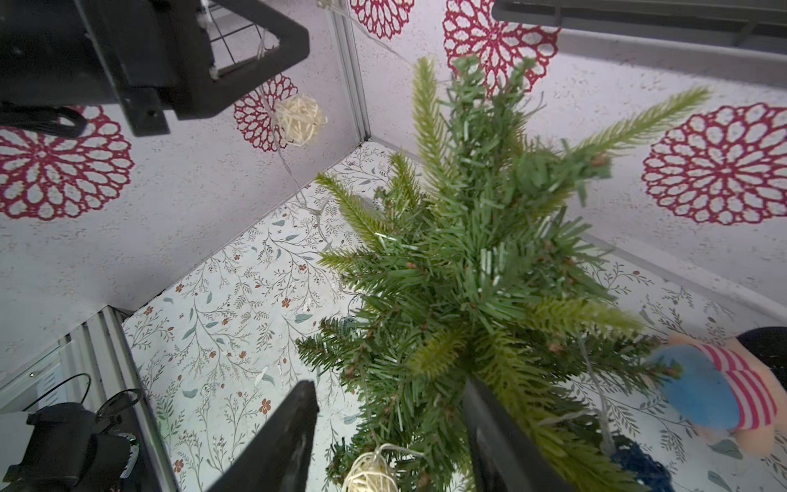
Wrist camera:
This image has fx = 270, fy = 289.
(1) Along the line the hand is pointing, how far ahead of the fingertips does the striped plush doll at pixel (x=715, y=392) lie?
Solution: 5.7 in
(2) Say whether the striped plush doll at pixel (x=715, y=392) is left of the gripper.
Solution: no
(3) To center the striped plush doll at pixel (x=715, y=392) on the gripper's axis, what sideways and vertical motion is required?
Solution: right by 14.3 in, then down by 7.6 in
